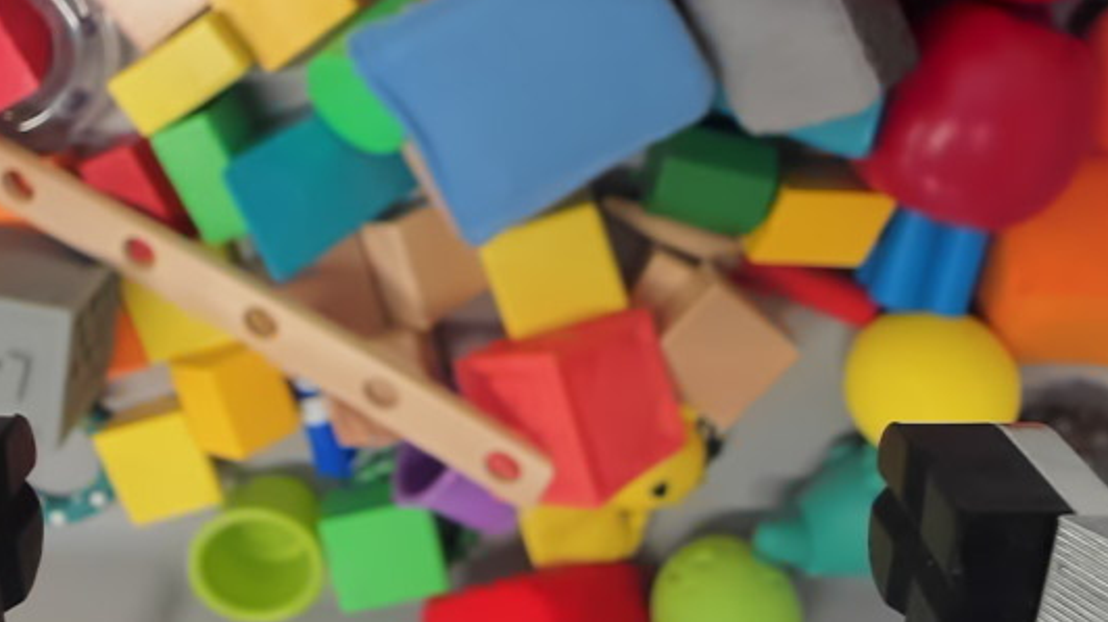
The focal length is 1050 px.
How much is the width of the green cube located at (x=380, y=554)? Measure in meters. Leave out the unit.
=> 0.048
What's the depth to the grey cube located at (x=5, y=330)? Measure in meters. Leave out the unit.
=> 0.361
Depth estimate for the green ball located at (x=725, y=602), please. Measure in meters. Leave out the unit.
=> 0.424
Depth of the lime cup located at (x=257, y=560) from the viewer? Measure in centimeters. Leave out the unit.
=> 46.1
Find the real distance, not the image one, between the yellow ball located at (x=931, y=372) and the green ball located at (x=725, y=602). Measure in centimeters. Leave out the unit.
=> 12.5
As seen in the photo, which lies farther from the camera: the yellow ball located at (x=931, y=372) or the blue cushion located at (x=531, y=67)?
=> yellow ball
